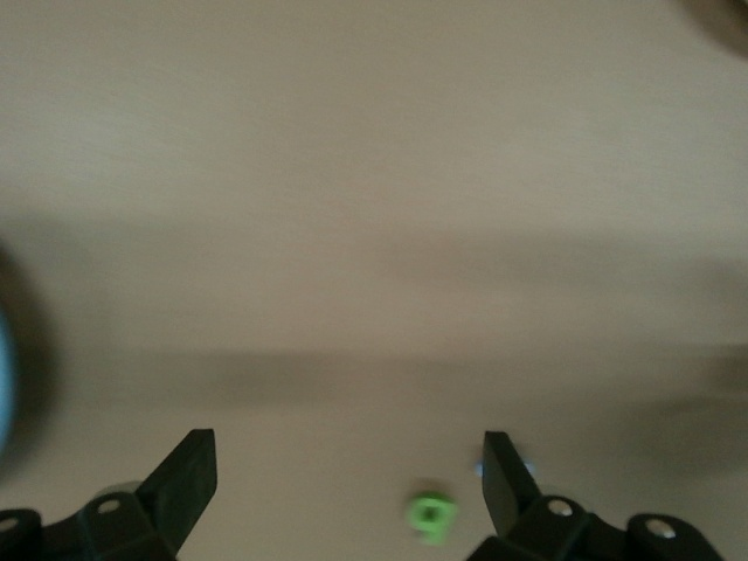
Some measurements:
Would the hand remain short of the blue plate at pixel (6,351) following a 5 cm forward move along its axis? Reply YES or NO.
=> YES
State the up/down offset of the blue plate at pixel (6,351) from the gripper's pointing line in the gripper's frame. In cm, please.
=> 2.1 cm up
How far do I shift left or right to line up with the blue plate at pixel (6,351)? In cm, please.
=> 18.7 cm left
